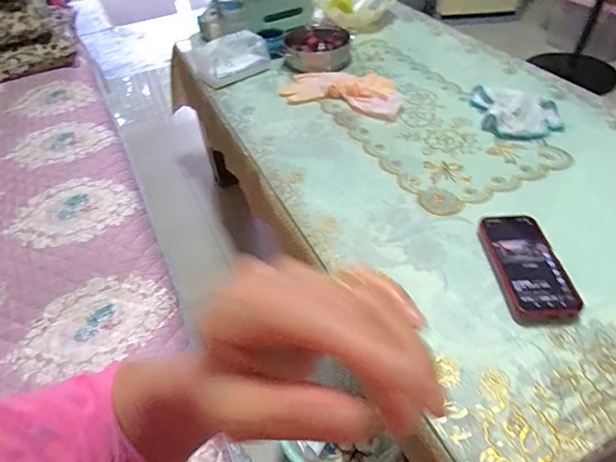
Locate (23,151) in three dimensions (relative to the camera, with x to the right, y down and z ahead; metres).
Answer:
(-0.658, -0.184, 0.942)

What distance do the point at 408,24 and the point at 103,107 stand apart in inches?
35.22

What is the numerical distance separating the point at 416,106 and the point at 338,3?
1.818ft

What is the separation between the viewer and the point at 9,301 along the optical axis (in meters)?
0.68

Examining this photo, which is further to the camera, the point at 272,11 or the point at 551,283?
the point at 272,11

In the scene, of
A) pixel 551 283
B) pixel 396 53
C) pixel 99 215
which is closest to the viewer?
pixel 551 283

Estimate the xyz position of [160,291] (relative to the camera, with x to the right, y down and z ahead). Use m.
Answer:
(-0.255, 0.104, 0.712)

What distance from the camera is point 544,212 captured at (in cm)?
63.4

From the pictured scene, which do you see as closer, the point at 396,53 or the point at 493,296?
the point at 493,296

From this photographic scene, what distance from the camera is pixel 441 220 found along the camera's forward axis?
0.63m

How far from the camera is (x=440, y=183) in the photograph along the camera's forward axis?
27.27 inches

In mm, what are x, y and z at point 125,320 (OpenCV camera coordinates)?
(-296, 144, 663)

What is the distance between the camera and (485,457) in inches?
16.14

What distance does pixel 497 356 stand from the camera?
1.576ft

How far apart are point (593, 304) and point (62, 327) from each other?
2.512ft

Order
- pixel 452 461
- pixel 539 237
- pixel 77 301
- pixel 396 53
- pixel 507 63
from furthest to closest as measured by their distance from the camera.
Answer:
pixel 396 53
pixel 507 63
pixel 77 301
pixel 539 237
pixel 452 461

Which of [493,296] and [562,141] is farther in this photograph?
[562,141]

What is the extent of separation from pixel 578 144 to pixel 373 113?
0.38 meters

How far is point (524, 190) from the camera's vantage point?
674mm

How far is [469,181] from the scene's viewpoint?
2.283 ft

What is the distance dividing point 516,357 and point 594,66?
206.9 centimetres

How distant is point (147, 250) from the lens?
76.9cm

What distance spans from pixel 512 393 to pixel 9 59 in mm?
1514
